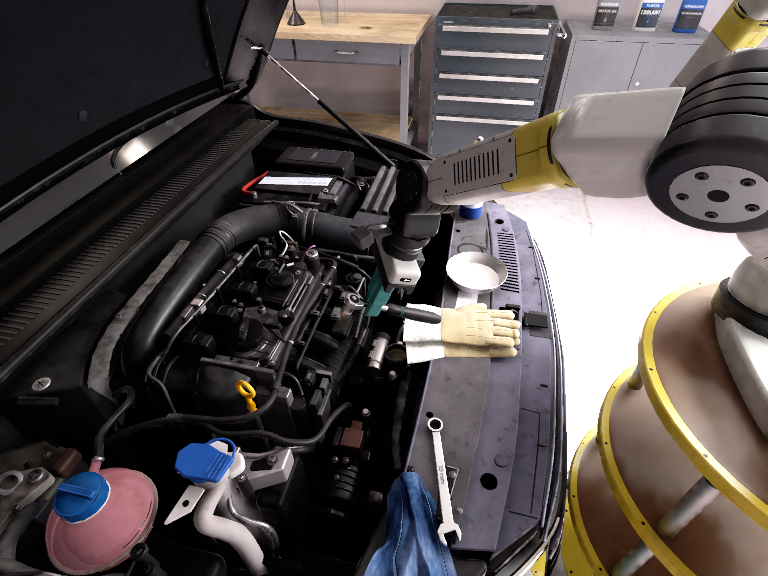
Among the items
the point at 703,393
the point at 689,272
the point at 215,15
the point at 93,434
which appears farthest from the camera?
the point at 689,272

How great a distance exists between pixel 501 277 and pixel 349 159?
72.9 centimetres

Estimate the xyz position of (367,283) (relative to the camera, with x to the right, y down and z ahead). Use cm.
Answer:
(-4.8, -1.3, 127.9)

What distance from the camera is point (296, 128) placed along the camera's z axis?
5.578 ft

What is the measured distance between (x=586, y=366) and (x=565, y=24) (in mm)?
2176

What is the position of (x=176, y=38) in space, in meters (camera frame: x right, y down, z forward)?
(-0.505, -0.607, 1.074)

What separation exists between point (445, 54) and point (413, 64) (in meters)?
0.595

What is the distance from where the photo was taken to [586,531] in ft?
3.101

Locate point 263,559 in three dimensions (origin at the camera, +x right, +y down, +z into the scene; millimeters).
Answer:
(-205, 462, 751)

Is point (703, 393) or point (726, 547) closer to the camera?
point (703, 393)

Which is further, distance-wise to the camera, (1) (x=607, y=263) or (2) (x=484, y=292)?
(1) (x=607, y=263)

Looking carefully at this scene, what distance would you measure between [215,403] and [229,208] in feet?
2.745

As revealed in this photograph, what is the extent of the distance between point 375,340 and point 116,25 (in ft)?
2.762

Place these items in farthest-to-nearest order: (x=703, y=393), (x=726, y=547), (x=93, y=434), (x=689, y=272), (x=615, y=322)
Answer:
(x=689, y=272) > (x=615, y=322) > (x=93, y=434) > (x=726, y=547) > (x=703, y=393)

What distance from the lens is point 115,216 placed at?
108.5cm

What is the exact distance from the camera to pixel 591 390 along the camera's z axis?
1.745 meters

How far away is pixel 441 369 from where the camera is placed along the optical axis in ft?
2.941

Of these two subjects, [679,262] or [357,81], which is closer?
[679,262]

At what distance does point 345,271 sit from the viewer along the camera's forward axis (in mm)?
1267

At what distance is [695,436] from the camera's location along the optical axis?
615 mm

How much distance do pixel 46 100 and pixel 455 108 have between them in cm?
242.5

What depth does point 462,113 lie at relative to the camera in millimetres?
2834

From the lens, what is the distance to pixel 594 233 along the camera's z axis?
256.7 cm
